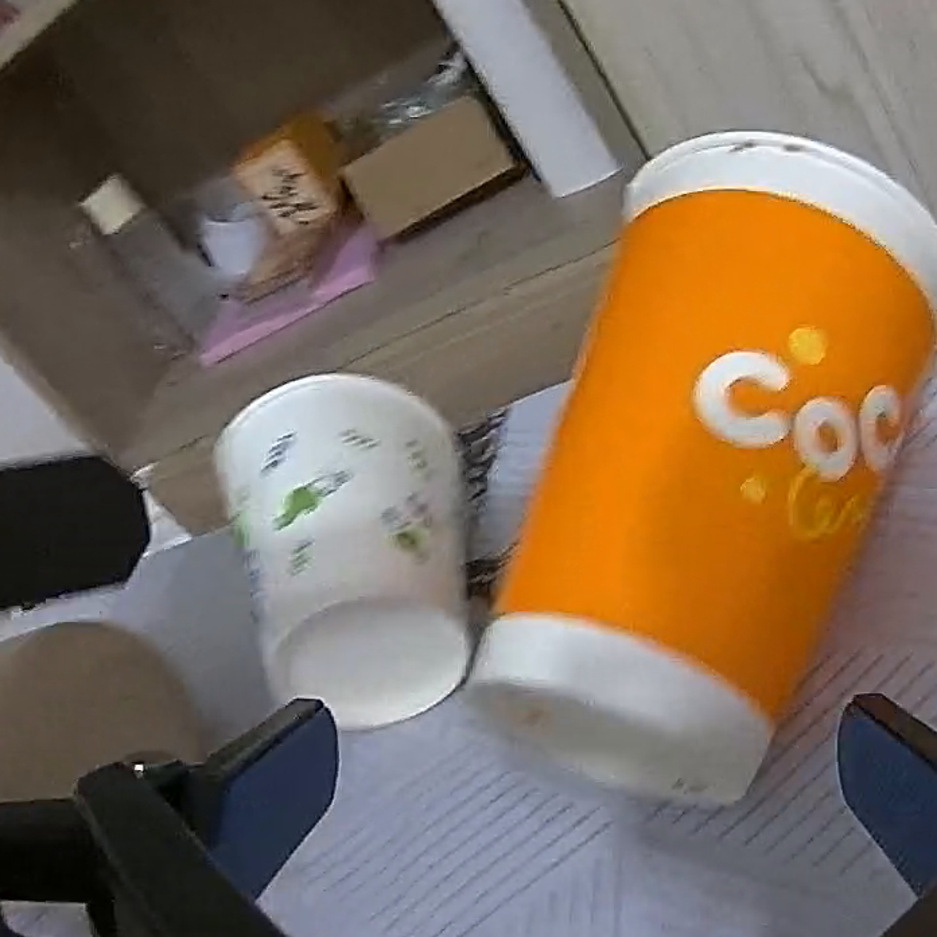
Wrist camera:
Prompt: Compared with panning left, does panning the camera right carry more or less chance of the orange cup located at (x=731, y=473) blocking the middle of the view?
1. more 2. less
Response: 1. more

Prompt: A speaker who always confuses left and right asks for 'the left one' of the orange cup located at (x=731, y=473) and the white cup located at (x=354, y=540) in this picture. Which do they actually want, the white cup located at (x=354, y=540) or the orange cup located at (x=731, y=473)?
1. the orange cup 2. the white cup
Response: 1. the orange cup

